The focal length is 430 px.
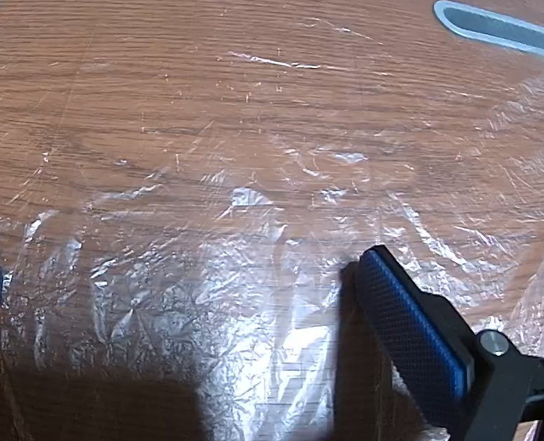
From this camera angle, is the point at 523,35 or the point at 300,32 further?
the point at 523,35

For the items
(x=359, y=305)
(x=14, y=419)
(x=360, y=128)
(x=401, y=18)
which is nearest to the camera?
(x=14, y=419)

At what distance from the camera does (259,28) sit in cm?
16.2

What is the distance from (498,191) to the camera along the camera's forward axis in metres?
0.150

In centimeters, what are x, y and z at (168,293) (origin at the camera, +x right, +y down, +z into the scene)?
(-2.7, 2.0, 11.3)

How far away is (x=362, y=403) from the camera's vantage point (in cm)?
11.0

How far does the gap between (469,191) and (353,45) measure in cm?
7.7

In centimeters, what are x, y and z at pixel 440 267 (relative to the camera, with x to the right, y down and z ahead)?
(5.5, 1.7, 13.2)

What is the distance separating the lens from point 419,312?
92mm

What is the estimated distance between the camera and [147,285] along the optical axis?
0.112 m

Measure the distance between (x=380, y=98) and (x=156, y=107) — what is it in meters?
0.085

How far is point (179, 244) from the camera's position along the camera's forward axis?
0.119 m

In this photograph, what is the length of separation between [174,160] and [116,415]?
7.8 cm

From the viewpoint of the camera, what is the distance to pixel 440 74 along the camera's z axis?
0.562 ft

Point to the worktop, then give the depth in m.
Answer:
[181,46], 0.150 m

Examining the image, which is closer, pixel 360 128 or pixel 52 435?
pixel 52 435

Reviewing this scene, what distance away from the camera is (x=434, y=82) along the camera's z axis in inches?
6.61

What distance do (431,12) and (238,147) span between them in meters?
0.137
